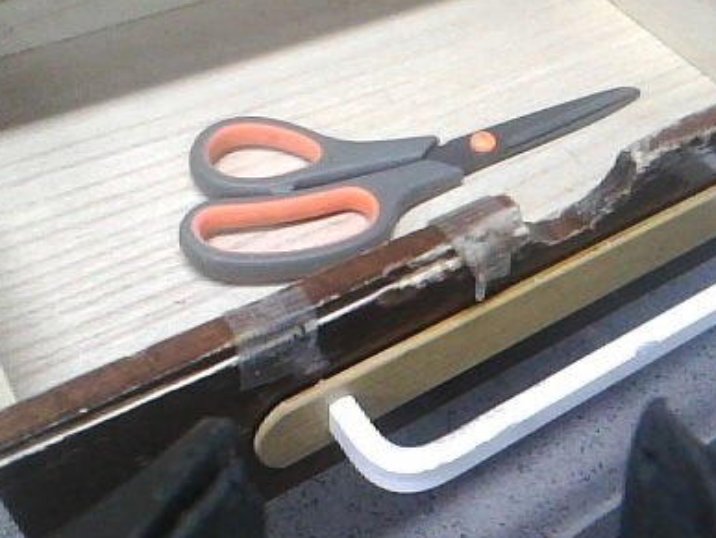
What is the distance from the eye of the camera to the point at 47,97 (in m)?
0.38

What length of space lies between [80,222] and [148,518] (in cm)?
25.7

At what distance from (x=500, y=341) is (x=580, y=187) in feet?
0.33

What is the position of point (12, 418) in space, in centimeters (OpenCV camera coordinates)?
(-6.9, 3.0, 19.1)

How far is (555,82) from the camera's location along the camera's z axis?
1.246 feet

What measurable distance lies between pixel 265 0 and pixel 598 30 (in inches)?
5.97

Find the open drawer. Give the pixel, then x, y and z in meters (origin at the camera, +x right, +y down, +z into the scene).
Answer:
(76,429), at (-0.057, 0.033, 0.192)

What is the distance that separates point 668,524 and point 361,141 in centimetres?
26.2

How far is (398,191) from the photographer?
0.33 meters

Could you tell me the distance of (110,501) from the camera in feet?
0.31

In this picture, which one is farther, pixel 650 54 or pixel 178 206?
pixel 650 54

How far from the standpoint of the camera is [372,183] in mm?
330

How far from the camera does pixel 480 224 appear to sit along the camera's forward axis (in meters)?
0.23

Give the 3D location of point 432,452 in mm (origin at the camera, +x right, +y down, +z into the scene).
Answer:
(18, 46, 226)

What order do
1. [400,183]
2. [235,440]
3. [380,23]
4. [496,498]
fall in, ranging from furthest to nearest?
[380,23]
[496,498]
[400,183]
[235,440]

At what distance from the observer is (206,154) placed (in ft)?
1.12

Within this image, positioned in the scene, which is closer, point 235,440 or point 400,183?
point 235,440

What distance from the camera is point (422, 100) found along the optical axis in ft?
1.22
